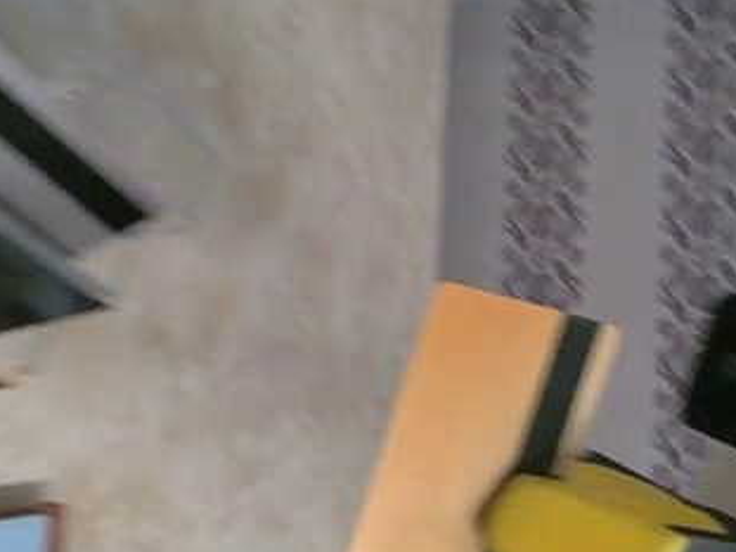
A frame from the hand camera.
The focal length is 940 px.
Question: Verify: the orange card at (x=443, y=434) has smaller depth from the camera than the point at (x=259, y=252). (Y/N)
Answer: Y

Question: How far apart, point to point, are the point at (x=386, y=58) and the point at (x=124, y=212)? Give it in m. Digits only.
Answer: 0.447

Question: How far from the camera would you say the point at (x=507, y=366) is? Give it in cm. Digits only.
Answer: 19.0

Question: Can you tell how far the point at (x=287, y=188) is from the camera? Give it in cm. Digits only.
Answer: 53.6

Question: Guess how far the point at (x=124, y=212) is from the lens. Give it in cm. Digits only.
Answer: 26.1

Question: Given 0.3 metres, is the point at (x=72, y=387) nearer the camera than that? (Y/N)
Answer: N

